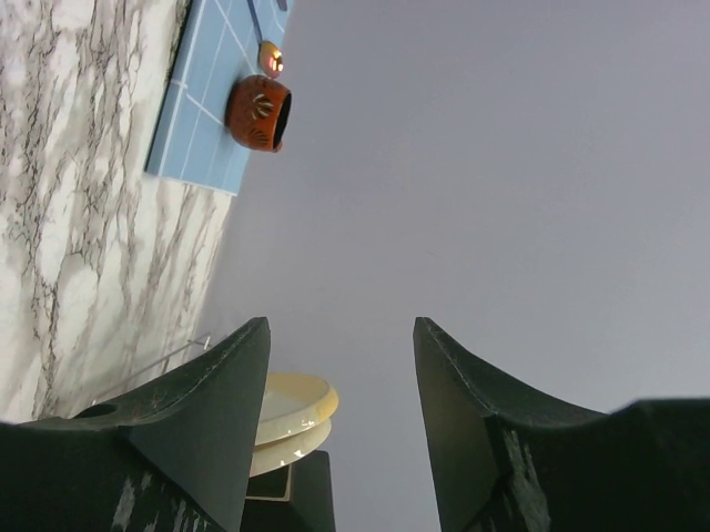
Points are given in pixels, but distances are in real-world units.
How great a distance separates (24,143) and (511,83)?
64.8 centimetres

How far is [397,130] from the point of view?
67.0 cm

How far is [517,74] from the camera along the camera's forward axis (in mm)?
664

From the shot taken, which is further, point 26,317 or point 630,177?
point 630,177

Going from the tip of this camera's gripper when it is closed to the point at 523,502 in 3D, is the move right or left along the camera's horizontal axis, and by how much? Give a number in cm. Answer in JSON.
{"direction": "right", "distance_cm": 2.8}

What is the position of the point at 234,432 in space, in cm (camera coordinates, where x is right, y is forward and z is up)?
(-3.1, 10.7, -4.1)

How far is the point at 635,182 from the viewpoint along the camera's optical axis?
0.675 m

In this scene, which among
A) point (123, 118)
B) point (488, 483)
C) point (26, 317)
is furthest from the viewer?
point (123, 118)

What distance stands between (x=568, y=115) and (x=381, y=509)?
0.704 m

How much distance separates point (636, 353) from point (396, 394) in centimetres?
39.7

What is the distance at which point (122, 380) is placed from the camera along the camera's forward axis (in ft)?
1.396

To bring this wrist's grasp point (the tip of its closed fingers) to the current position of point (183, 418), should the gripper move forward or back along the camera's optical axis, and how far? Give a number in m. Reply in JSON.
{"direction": "back", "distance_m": 0.072}

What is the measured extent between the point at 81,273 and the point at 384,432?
0.553 m

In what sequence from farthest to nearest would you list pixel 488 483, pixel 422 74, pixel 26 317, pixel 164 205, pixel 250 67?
pixel 422 74
pixel 250 67
pixel 164 205
pixel 26 317
pixel 488 483

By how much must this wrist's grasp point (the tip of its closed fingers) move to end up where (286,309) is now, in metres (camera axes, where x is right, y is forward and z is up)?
(-0.107, 0.545, -0.046)

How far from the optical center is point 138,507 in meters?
0.065

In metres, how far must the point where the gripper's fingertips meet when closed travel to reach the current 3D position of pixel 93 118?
0.205

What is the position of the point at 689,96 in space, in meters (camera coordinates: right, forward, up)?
(0.510, 0.662, 0.264)

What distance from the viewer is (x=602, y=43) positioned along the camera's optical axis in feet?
2.159

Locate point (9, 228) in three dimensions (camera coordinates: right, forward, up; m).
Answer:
(-0.169, 0.208, 0.019)

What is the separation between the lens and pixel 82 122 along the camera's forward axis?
23.8 centimetres

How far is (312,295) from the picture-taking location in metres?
0.692

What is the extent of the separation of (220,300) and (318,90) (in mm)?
361

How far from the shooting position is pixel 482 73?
664 mm

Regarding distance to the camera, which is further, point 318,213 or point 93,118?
point 318,213

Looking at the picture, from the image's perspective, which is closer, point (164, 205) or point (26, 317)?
point (26, 317)

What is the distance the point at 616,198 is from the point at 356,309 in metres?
0.444
